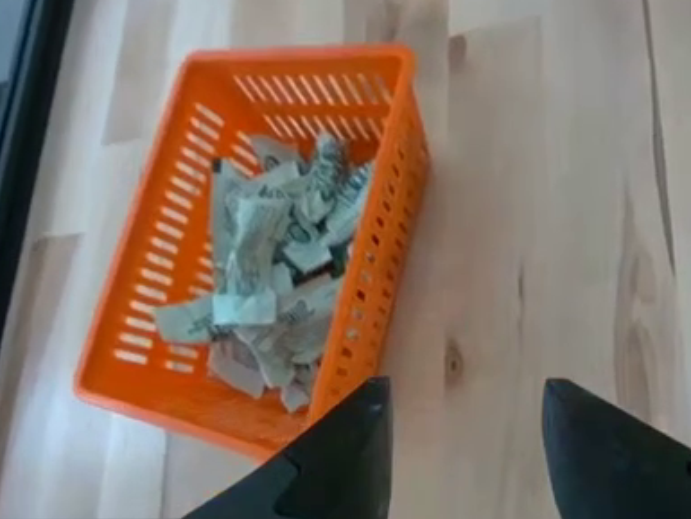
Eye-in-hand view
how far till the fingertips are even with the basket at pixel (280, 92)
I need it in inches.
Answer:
That'd be 6.7 inches.
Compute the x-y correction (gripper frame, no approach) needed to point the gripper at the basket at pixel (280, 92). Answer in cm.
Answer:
It's 6.9 centimetres to the left and 5.5 centimetres up in the gripper's frame.
